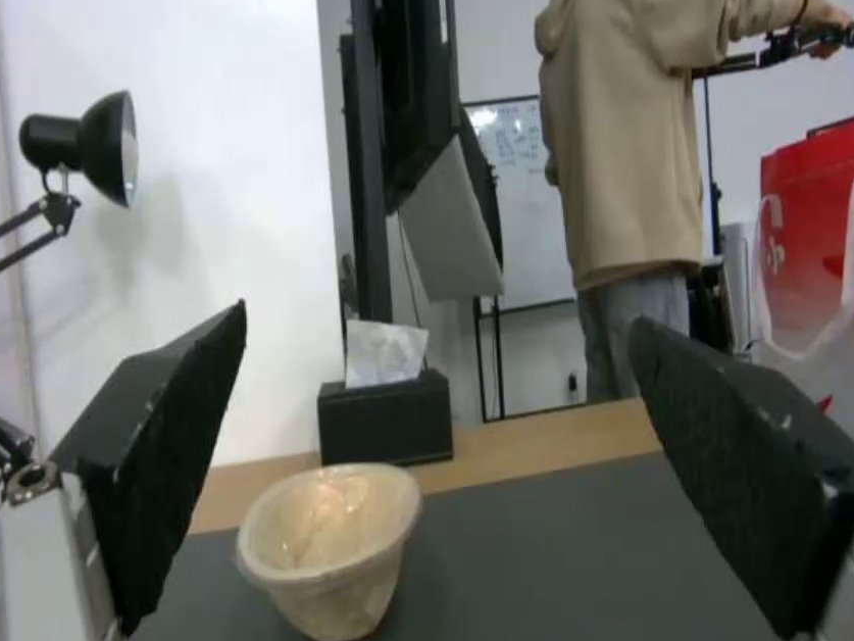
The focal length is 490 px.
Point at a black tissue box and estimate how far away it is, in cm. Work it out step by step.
Pixel: (396, 422)
Opposite edges: (319, 425), (450, 414)
Size in the image = sqrt((450 - 319)**2 + (425 - 414)**2) = 131 px
True size ~ 19.5 cm
Distance from the camera = focal length * true size / size in the image = 490 * 19.5 / 131 = 72.9 cm
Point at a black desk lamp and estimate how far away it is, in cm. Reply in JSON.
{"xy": [97, 144], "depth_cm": 66.3}
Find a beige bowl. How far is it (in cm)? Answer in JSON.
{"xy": [321, 537], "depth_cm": 47.7}
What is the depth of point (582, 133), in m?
1.335
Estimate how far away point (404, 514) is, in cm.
41.4
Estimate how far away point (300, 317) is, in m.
0.891
